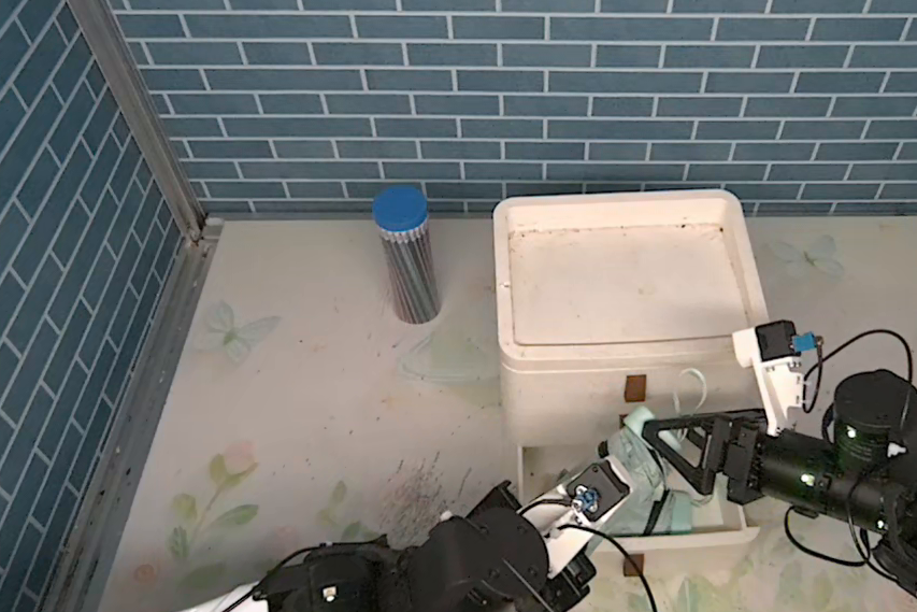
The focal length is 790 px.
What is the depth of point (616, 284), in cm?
84.1
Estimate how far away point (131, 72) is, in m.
1.046
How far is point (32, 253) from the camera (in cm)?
88.3
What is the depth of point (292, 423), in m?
1.008
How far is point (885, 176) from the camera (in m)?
1.225
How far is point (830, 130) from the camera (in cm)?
114.9
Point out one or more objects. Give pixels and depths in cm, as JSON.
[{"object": "blue lid pencil tube", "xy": [400, 213], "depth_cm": 96.1}]
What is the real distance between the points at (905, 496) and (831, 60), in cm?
70.3
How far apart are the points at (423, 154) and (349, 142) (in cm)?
10.8
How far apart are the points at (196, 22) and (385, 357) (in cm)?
49.5
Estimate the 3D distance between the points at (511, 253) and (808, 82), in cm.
52.3
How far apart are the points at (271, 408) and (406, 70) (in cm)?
48.1
